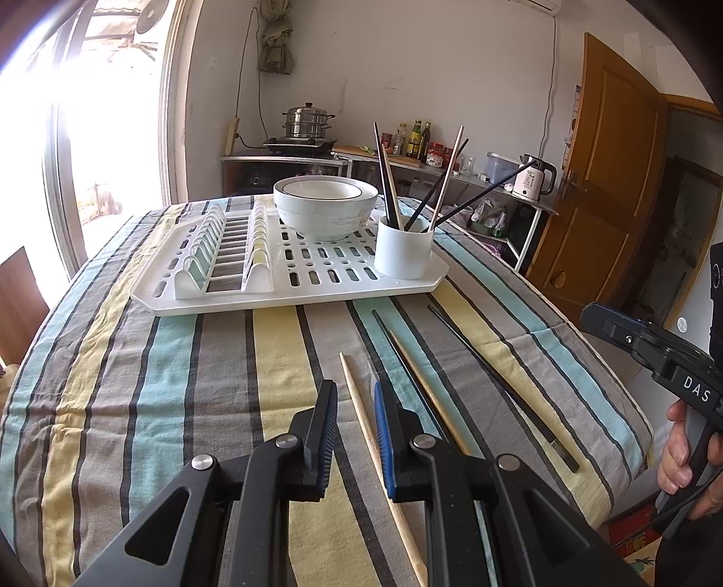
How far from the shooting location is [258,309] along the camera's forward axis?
0.268m

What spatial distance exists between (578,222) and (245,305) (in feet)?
5.674

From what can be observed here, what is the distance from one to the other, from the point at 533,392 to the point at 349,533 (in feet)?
0.689

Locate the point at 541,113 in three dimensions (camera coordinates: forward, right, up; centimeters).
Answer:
(109.9, 116.1, 128.0)

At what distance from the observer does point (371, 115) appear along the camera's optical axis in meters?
1.398

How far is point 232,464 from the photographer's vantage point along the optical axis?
0.223 ft

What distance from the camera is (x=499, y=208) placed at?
1.438 meters

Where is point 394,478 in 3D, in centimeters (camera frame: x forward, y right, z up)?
(6.4, 1.0, -4.3)

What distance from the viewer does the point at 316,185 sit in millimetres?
415

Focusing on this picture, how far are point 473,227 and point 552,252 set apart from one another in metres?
0.519

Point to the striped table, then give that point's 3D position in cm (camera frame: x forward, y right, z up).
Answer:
[181, 361], at (20.1, -15.1, -3.9)

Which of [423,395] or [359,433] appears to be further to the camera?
[423,395]

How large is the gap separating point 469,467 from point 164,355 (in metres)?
0.244

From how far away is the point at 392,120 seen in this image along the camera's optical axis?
1395 millimetres

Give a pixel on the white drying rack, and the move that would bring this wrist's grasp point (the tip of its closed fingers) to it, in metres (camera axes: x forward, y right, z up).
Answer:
(289, 289), offset (0.159, -0.072, 0.063)

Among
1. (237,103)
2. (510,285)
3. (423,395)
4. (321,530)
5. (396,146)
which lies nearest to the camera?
(321,530)

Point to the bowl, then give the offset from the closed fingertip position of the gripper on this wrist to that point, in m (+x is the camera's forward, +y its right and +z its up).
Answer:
(326, 203), offset (0.195, -0.039, 0.176)

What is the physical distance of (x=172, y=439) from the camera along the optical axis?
0.483ft

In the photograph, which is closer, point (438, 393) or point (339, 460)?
point (339, 460)

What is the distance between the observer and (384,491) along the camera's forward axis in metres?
0.146
